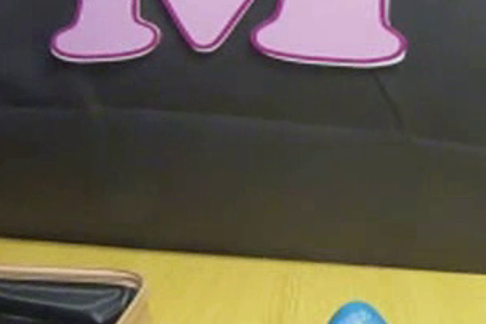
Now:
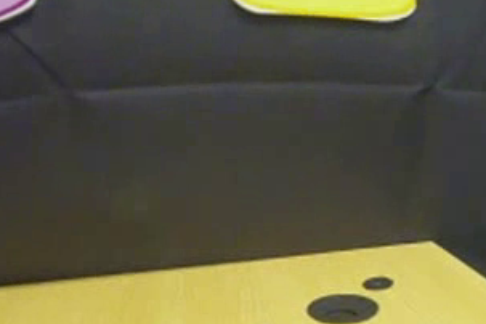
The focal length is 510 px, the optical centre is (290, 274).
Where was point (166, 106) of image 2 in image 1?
[468, 155]
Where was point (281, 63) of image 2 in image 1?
out of view
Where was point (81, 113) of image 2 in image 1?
[408, 145]
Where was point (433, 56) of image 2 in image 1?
out of view
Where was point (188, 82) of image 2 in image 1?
out of view
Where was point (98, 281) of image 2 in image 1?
[370, 266]
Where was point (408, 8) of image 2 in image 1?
out of view
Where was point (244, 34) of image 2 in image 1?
out of view
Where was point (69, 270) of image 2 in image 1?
[350, 254]
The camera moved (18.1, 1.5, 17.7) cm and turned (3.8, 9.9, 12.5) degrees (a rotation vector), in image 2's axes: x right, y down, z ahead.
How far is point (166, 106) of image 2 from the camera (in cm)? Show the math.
In image 1: (468, 155)
Lens distortion: too large to triangulate
Estimated depth ≈ 40.9 cm
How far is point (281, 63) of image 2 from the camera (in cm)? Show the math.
In image 1: out of view, so can't triangulate
Estimated depth ≈ 41.7 cm
